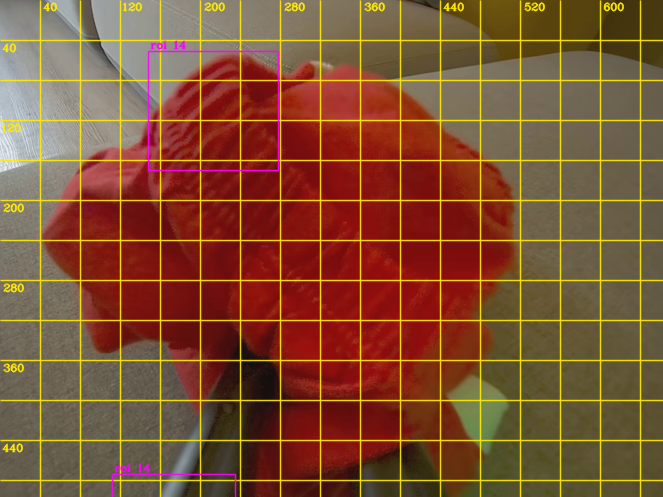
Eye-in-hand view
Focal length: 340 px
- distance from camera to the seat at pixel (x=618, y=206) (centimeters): 23.2
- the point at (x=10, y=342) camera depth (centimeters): 13.5
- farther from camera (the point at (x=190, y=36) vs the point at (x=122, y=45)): point at (x=122, y=45)
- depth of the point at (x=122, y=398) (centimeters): 12.3
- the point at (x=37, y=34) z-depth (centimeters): 136.8
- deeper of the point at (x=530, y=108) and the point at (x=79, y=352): point at (x=530, y=108)
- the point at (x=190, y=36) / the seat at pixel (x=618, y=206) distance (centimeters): 65.4
